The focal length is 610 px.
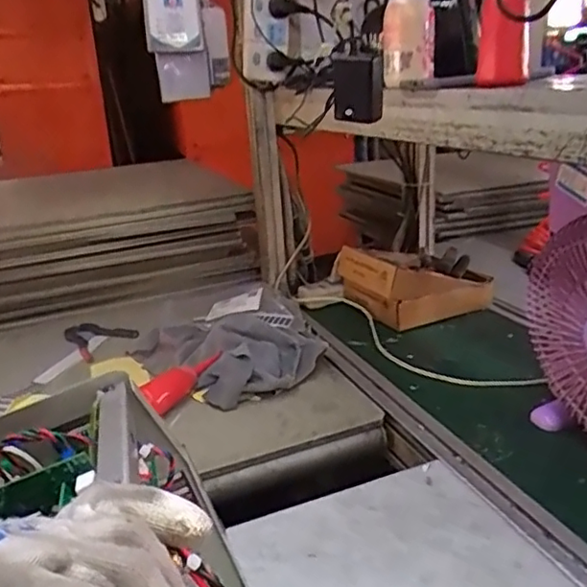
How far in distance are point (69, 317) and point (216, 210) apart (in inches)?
14.01

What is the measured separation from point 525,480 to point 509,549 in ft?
0.365

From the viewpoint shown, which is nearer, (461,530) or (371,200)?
(461,530)

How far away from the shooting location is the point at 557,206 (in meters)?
0.753

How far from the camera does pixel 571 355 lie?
0.664 m

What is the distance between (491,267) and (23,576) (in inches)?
53.34

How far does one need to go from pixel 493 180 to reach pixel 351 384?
0.837m

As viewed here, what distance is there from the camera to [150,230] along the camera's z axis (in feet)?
3.917

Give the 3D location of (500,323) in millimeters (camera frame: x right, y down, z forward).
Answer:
(362, 53, 1070)

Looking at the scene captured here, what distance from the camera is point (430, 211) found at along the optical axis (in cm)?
127.3

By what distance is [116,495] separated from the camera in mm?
250

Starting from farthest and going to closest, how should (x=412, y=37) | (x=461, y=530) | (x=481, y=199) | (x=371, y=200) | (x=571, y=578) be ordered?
(x=371, y=200) > (x=481, y=199) > (x=412, y=37) > (x=461, y=530) > (x=571, y=578)

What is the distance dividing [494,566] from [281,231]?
73.1cm

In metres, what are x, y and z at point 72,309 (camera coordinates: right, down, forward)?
(-0.436, 0.031, 1.203)

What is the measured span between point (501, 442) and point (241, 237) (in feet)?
2.361

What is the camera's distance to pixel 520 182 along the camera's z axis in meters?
1.472

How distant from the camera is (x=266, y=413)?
2.666 feet

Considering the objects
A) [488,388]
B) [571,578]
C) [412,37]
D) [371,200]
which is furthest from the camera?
[371,200]

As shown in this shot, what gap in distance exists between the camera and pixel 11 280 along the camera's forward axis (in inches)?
46.09

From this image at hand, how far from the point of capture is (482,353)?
3.151 ft

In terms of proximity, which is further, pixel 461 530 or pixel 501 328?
pixel 501 328

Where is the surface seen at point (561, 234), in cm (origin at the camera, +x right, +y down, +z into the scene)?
(29.3, -6.4, 66.6)

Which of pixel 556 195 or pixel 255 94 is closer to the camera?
pixel 556 195
